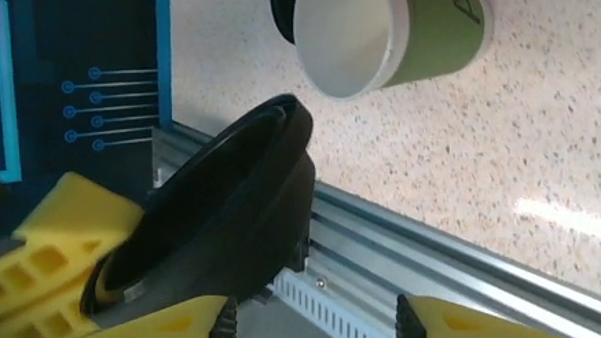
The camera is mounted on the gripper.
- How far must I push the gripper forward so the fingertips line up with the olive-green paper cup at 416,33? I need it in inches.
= 9
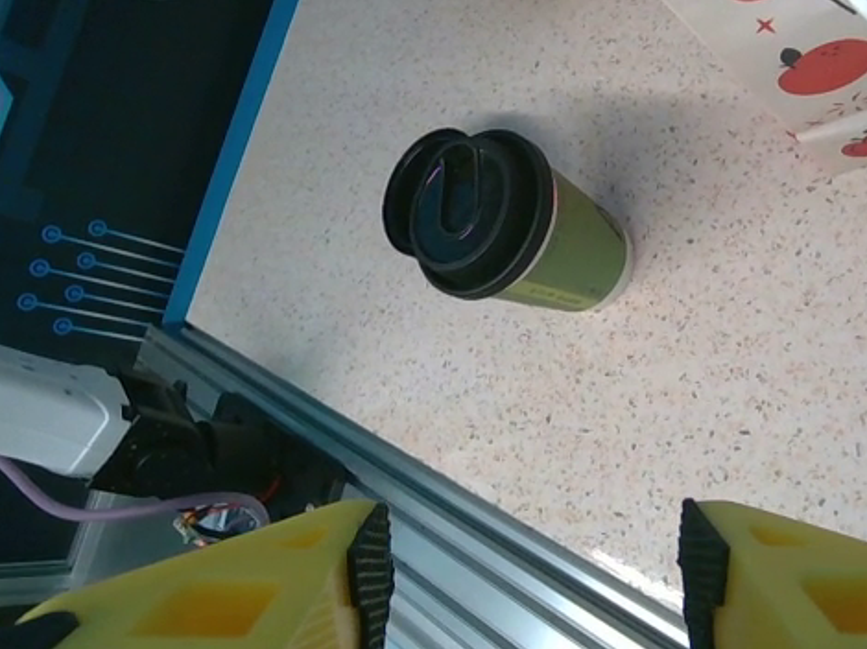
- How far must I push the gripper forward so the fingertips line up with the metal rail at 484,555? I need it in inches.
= 10
